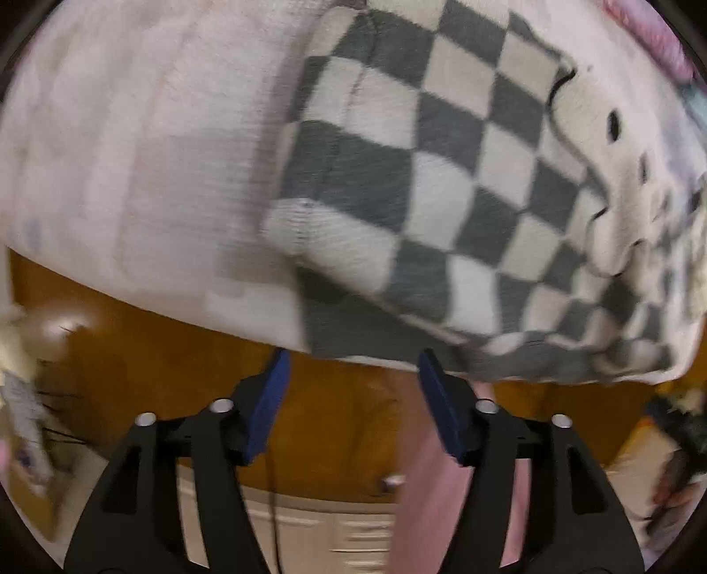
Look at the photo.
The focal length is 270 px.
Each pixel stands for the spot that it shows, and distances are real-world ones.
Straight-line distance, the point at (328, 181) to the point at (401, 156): 4.1 centimetres.
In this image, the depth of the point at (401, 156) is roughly 12.7 centimetres.
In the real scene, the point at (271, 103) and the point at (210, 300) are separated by 12.7 centimetres, point to point.
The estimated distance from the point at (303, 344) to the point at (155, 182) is 14.9 centimetres.
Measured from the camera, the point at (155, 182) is 13.4 centimetres away.
